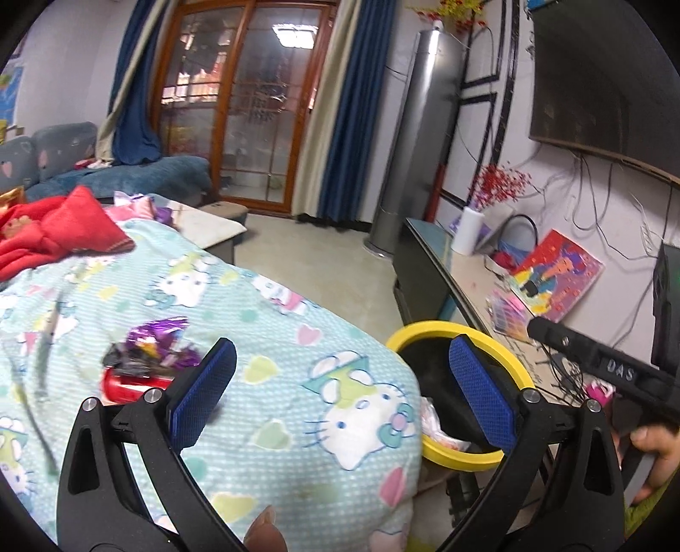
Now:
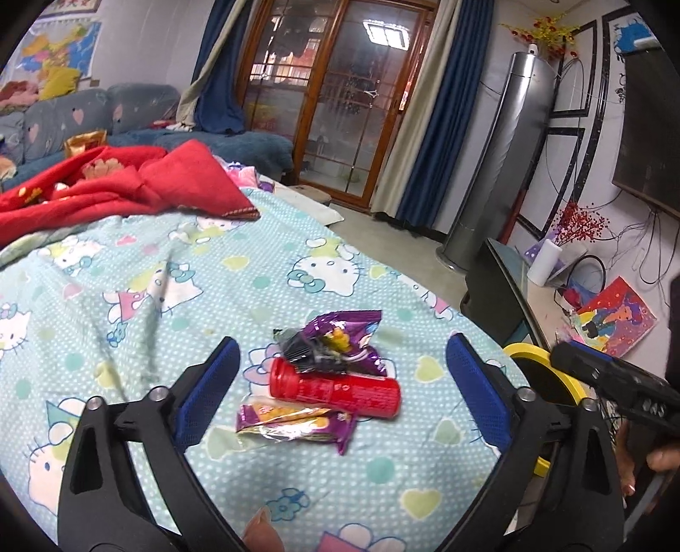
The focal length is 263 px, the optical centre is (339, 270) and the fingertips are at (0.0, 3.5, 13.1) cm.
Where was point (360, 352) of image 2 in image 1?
[169, 357]
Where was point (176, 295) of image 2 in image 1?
[62, 329]
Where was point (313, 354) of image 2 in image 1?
[123, 361]
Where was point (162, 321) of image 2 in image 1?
[51, 350]
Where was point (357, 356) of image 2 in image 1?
[165, 361]
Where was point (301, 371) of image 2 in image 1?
[117, 376]
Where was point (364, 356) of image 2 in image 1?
[174, 361]
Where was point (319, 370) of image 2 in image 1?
[127, 374]
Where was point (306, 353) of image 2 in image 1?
[117, 361]
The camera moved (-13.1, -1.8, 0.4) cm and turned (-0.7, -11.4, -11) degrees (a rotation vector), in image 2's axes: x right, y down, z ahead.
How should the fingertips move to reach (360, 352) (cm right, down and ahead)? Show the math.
Same point in image 1: (169, 357)
Lens distortion: too large to triangulate
Depth by eye ~ 19.5 cm
Right of the camera ~ 1.6 cm
Down from the camera ~ 6.3 cm
Offset = (right, down, depth) - fingertips = (1.6, 6.3, 19.5) - (0.0, 3.5, 13.1) = (1.6, 2.8, 6.4) cm
Is that point where the fingertips would close? no
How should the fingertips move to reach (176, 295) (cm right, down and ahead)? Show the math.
Same point in image 1: (62, 329)
Lens distortion: too large to triangulate
Depth by eye ~ 22.5 cm
Right of the camera ~ -16.3 cm
Down from the camera ~ 2.5 cm
Offset = (right, down, depth) - fingertips = (-16.3, 2.5, 22.5) - (0.0, 3.5, 13.1) = (-16.3, -1.0, 9.4) cm
Is that point where the fingertips would close? no
